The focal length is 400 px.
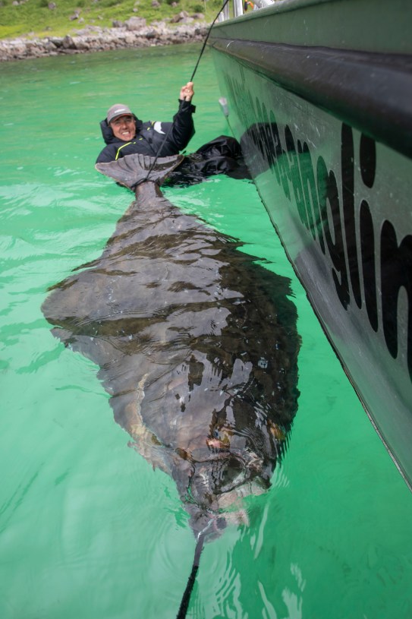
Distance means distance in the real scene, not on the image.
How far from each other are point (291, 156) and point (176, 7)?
115 feet

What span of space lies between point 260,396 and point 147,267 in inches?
54.7

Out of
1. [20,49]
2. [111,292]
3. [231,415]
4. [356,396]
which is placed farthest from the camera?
[20,49]

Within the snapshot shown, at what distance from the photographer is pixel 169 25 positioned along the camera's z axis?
2574 centimetres

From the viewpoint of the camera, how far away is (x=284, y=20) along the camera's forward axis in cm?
177

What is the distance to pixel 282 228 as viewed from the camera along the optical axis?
2906 mm

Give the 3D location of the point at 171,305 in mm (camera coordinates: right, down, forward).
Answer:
(-210, -22, 2425)

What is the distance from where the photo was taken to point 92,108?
28.6ft

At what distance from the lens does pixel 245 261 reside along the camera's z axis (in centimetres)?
296

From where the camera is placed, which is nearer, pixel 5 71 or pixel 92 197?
pixel 92 197

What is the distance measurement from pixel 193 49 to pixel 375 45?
19820mm

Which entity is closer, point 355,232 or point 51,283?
point 355,232

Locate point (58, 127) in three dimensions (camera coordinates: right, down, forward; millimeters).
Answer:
(-2801, -3442, 7546)

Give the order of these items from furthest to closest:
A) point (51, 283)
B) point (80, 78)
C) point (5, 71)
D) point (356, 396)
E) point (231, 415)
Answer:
point (5, 71) → point (80, 78) → point (51, 283) → point (356, 396) → point (231, 415)

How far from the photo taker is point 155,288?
2.58 m

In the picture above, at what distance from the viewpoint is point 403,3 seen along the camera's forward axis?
806 millimetres

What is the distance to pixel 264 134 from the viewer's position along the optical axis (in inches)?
118

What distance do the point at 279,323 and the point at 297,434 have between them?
0.64 m

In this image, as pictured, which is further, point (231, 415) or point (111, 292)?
point (111, 292)

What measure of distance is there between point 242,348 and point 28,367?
4.50ft

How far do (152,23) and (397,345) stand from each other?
3184cm

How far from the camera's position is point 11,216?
434 cm

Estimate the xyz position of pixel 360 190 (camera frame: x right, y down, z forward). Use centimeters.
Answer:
(47, -36, 124)
